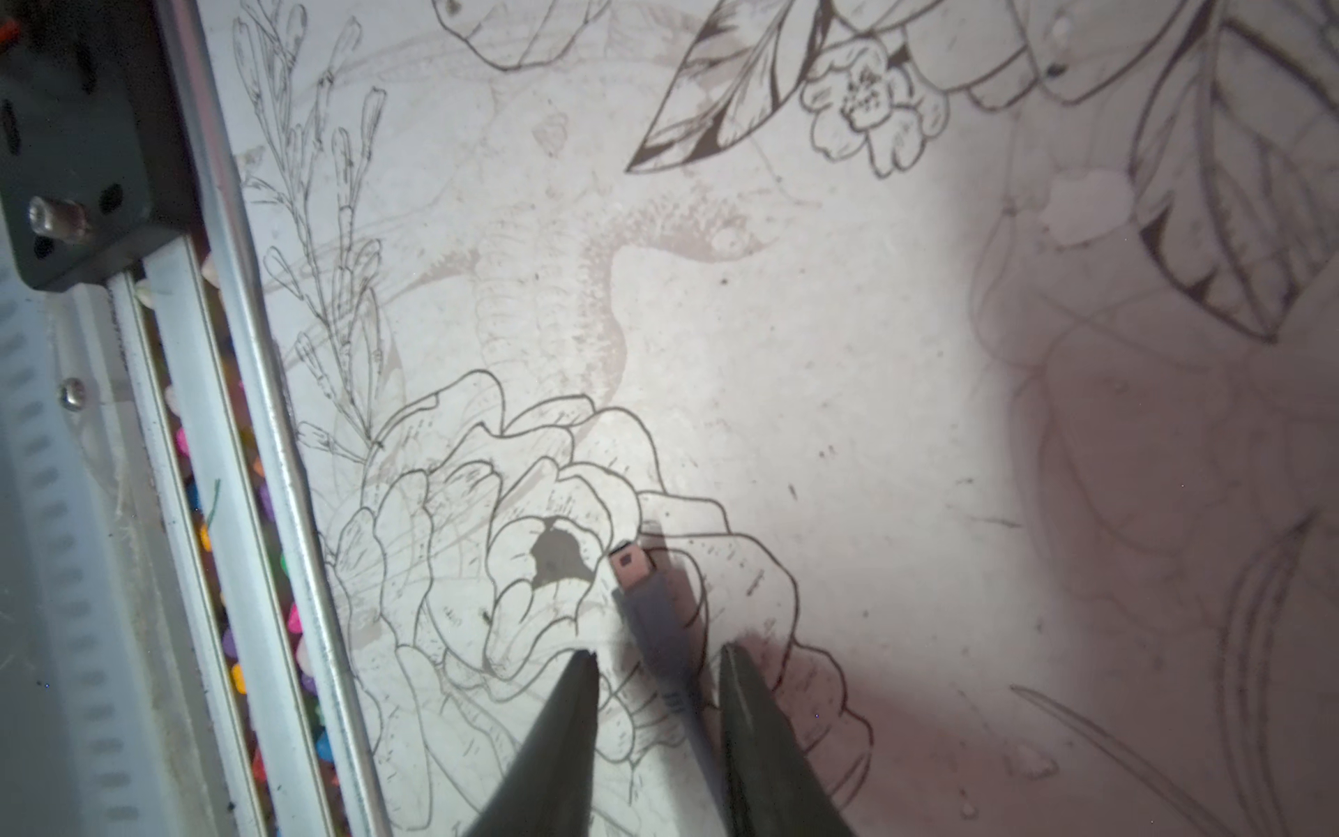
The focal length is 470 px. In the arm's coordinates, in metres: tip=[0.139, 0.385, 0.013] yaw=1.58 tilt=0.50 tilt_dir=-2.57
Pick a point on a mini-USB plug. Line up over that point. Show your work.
Mini-USB plug: at (640, 586)
Going straight down, the gripper lands at: (664, 670)
Offset right in the picture: about -0.005 m
Offset up in the picture: about 0.016 m
Picture right, in the arm's axes = (cos(yaw), sin(yaw)) = (cos(1.58), sin(1.58)) = (-0.009, 1.000)
Picture up, in the arm's axes = (-sin(yaw), cos(yaw)) = (-1.000, -0.009)
Move = offset right * picture right + offset up * picture up = -0.005 * (-0.009, 1.000) + 0.016 * (-1.000, -0.009) = (-0.016, -0.005) m
New position = tip + move = (0.139, 0.385) + (-0.016, -0.005) = (0.123, 0.380) m
Distance to move = sqrt((-0.016)^2 + (-0.005)^2) = 0.017 m
Lined up to begin with (within 0.02 m)? 0.017 < 0.02, so yes
